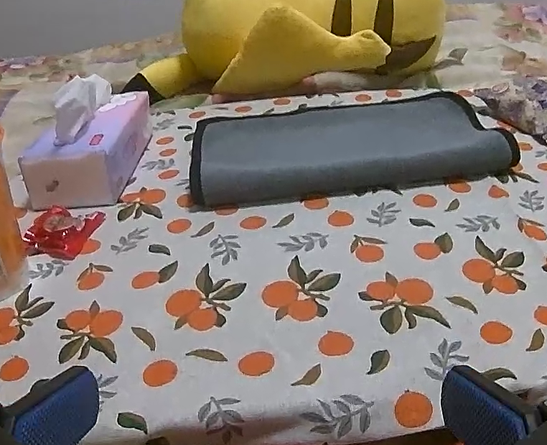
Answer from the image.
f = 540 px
i need the depth for the orange-print cloth at <305, 296>
14in
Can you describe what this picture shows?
A gripper's two dark blue fingertips reach over a white cloth printed with oranges and leaves, where a folded grey cloth, a tissue box and a red wrapper lie in front of a big yellow plush toy.
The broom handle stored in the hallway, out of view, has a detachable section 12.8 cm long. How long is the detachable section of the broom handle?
12.8 cm
Guess how far the red wrapper at <61, 231> is from the lens.
17in
Between the tissue box at <90, 156> and the spot at <500, 274>, which is nearer the lens?
The spot at <500, 274>
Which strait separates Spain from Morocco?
The Strait of Gibraltar separates Spain from Morocco.
Give me the range from the camera to the spot at <525, 290>.
13in
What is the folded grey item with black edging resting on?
The fruit-patterned cloth
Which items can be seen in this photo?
A tissue box, a shiny red wrapper, a folded grey cloth with black edging, a yellow plush toy, a patterned cloth and part of an orange object at the left edge are in view.
